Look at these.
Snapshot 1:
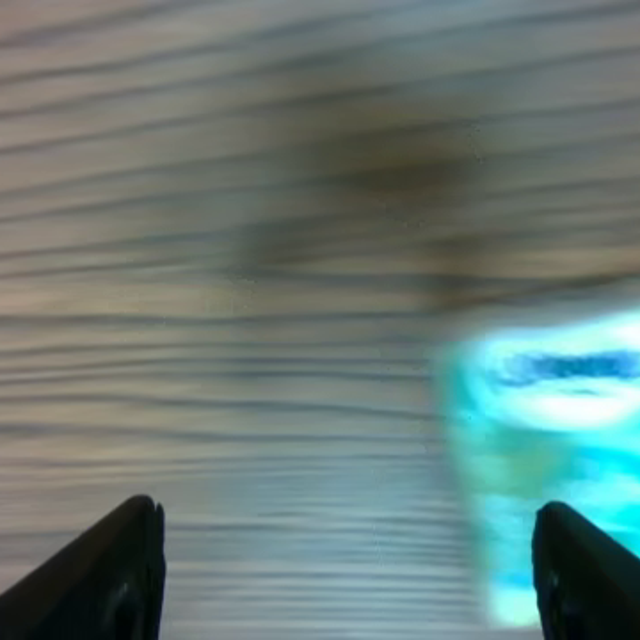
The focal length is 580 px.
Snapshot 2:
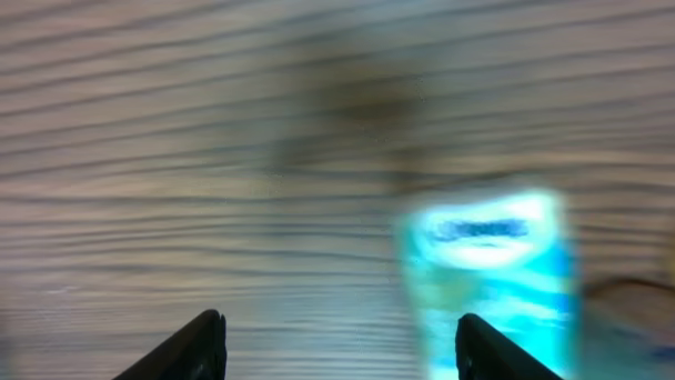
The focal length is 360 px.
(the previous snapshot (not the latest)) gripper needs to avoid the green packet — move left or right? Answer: Left.
